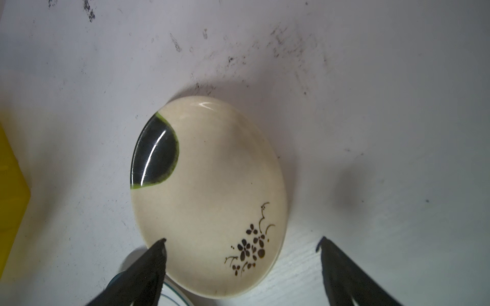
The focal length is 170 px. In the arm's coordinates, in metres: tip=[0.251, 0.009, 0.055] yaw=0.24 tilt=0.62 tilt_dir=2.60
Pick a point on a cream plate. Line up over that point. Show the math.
Cream plate: pixel (208, 191)
Going straight down, the gripper lands at: (266, 218)
Gap right in the image ~ -0.055 m
Gap up in the image ~ 0.012 m
Image right, in the arm's axes = (cos(yaw), sin(yaw)) = (cos(0.24), sin(0.24)) = (0.971, 0.238)
Image up, in the arm's axes = (-sin(yaw), cos(yaw)) = (-0.238, 0.971)
Move = gap right * image right + gap up * image up = -0.055 * (0.971, 0.238) + 0.012 * (-0.238, 0.971) = (-0.056, -0.001) m
Target = tip + move = (0.251, 0.009) + (-0.056, -0.001) = (0.195, 0.008) m
Length of the move = sqrt((-0.056)**2 + (-0.001)**2) = 0.056 m
Lined up before the move (within 0.02 m)? 0.056 >= 0.02, so no
